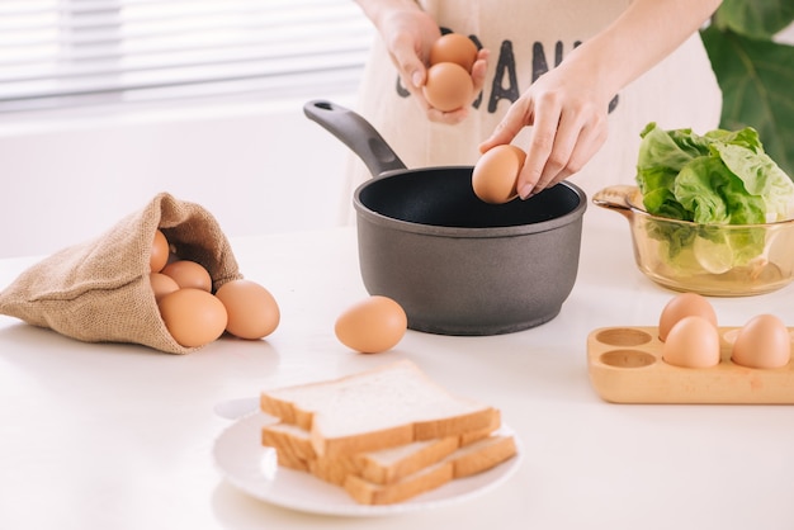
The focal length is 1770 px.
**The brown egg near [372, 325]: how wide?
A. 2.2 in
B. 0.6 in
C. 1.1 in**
A. 2.2 in

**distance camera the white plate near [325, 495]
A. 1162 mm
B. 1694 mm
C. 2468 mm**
A. 1162 mm

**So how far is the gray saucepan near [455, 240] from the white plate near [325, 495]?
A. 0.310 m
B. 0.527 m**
A. 0.310 m

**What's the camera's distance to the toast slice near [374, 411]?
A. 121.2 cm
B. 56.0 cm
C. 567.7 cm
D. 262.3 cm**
A. 121.2 cm

